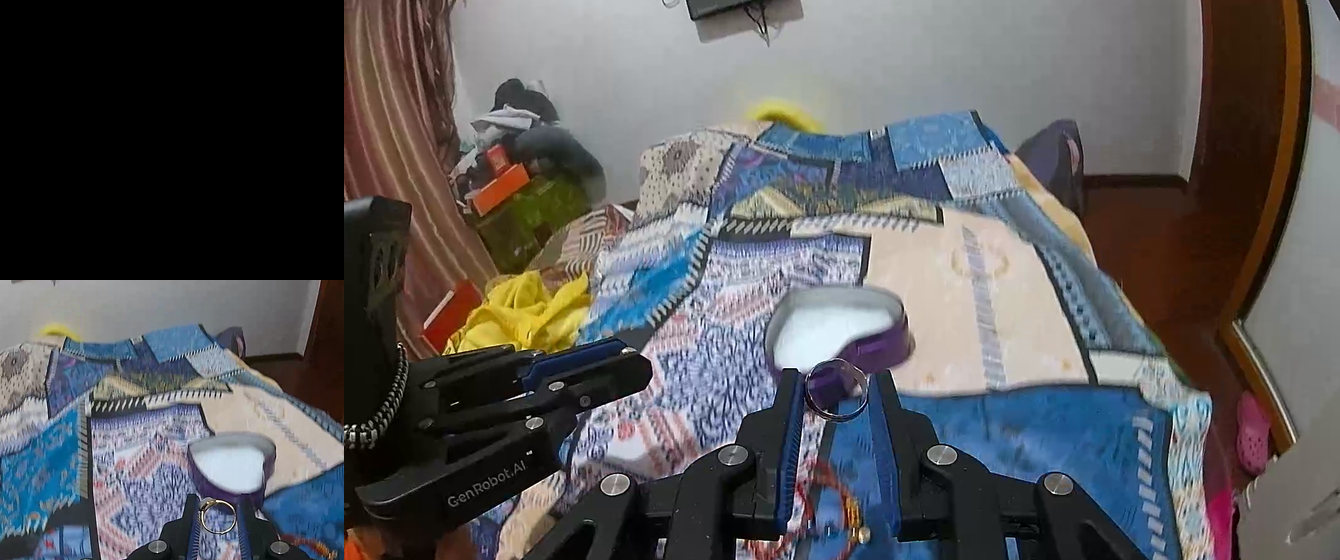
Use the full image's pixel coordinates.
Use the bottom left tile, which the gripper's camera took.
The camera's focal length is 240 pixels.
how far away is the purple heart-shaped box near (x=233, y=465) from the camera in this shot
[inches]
9.8
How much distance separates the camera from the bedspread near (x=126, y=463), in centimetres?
27.8
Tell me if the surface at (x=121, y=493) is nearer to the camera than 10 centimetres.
no
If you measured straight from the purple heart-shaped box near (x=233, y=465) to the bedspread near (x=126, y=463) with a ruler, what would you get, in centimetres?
12.4
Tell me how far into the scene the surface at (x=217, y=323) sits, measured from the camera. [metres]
1.595
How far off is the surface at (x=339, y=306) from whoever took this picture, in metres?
1.427
